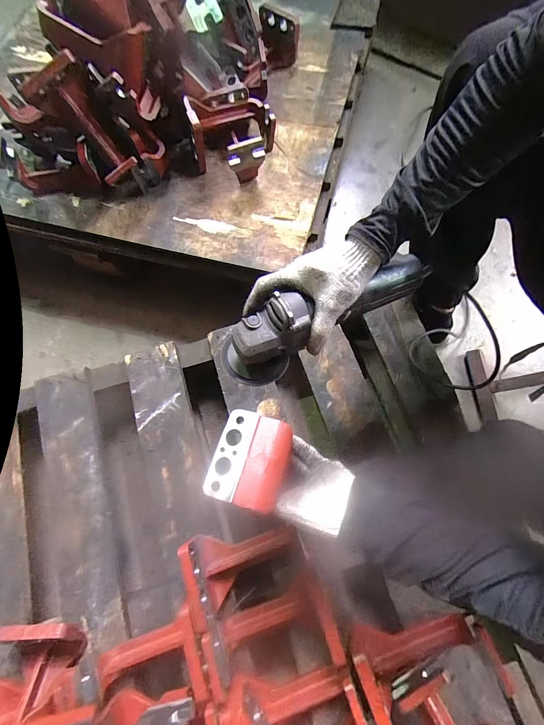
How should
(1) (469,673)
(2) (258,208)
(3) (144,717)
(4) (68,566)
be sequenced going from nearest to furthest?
(3) (144,717) → (1) (469,673) → (4) (68,566) → (2) (258,208)

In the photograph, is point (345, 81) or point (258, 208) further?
point (345, 81)

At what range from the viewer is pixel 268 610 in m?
0.460

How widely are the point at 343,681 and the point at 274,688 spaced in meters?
0.095

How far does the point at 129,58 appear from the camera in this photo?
54.2 centimetres

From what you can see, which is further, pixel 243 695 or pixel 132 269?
pixel 132 269

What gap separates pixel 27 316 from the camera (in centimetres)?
77.9

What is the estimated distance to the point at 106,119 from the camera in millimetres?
600

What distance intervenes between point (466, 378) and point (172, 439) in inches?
25.04

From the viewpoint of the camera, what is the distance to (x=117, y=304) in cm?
82.7

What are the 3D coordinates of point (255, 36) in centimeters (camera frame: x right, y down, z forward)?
(-3.5, -70.0, 66.3)

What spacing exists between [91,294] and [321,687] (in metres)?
0.908

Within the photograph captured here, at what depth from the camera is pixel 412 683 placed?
37.6cm

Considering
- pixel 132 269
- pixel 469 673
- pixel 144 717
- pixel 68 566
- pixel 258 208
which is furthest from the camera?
pixel 132 269

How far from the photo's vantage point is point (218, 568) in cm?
46.9

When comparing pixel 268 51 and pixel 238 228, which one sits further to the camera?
pixel 268 51

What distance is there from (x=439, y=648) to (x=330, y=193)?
0.815m

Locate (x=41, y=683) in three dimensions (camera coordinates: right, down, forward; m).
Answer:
(-0.316, 0.440, 0.424)

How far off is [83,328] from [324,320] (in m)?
0.663

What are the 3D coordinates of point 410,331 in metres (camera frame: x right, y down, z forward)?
(0.267, -0.060, 0.596)

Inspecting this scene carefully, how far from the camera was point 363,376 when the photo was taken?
580mm

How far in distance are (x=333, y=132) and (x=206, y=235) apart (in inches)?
14.17

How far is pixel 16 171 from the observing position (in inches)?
24.38
